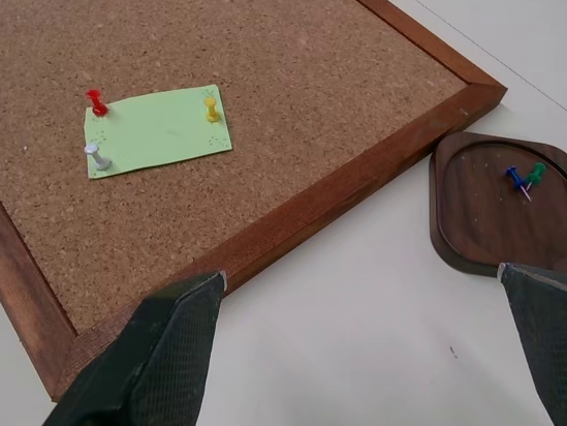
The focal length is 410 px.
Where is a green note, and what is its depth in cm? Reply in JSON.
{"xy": [158, 130], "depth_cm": 22.2}
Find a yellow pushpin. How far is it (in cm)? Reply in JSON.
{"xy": [210, 109], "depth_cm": 22.4}
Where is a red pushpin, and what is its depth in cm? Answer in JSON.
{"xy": [96, 99], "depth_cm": 21.8}
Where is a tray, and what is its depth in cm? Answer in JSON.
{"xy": [513, 207], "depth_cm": 22.6}
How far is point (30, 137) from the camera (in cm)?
21.4
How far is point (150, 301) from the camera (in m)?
0.076
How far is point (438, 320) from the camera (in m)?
0.205
